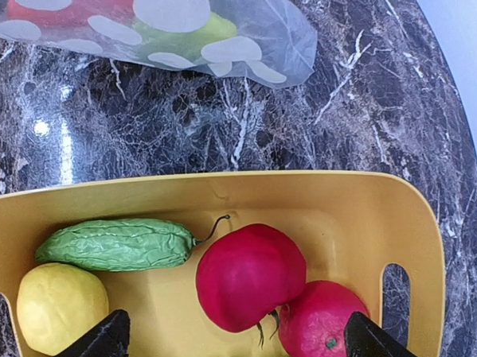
Query: Hauling the bumpy green cucumber over to the red fruit @ (314, 320), which side of the bumpy green cucumber is the trailing side, left or right?
A: left
B: right
Result: A
Query: Which way should the wrist shift in the image, right or left, to go from hovering above the bumpy green cucumber to hovering above the red fruit @ (314, 320)?
A: left
B: right
Result: B
Query: Turning the camera which way, left or right, would fail to move the lemon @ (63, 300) toward the centre of the frame?
A: right
B: left
Result: A
Query: For the slowest grab of the lemon, should the gripper parked at the right or left edge of the picture be used?
A: right
B: left
Result: A
